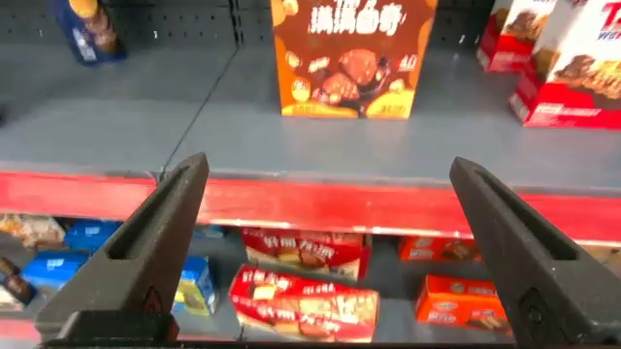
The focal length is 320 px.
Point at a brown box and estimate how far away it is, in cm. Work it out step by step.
Pixel: (350, 43)
Edges: (277, 59), (422, 59)
Apparent size = 422 − 277 = 145 px
True size ≈ 13.5 cm
Distance = focal length × true size / apparent size = 320 × 13.5 / 145 = 29.8 cm
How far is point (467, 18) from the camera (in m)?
0.462
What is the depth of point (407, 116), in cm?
33.5
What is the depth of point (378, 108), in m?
0.331
